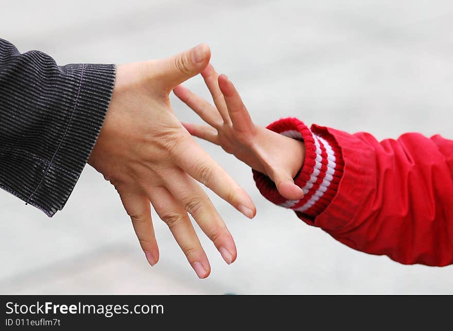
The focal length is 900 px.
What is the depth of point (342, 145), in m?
0.74
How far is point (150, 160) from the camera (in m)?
0.72
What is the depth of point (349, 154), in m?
0.74
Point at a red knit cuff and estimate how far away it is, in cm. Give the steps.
Location: (311, 172)
Edge pixels: (305, 220), (309, 128)
Size in the image = √((309 − 305)² + (220 − 128)²) = 92 px
Real size ≈ 7.5 cm
Distance = focal length × real size ÷ size in the image = 900 × 7.5 ÷ 92 = 73.4 cm
